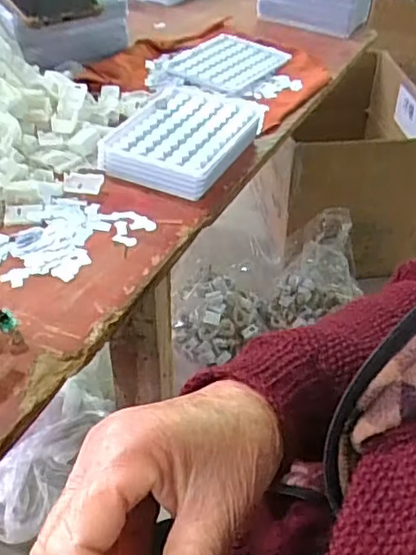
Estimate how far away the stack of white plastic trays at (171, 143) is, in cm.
53.3
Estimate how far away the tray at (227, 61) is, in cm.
69.4
